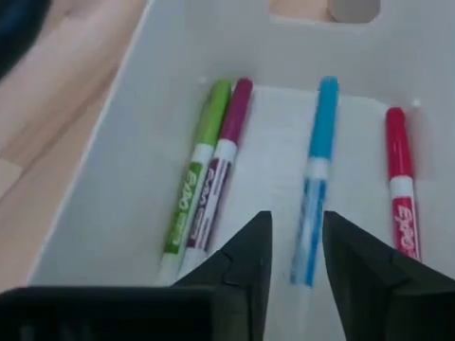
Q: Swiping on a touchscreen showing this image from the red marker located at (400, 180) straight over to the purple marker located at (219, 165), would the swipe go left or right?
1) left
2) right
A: 1
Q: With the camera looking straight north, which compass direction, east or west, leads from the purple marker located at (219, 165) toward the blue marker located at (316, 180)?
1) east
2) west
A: 1
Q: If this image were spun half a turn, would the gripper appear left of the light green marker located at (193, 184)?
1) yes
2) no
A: 1
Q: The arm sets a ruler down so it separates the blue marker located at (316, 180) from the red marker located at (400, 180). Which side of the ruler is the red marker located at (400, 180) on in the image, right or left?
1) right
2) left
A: 1
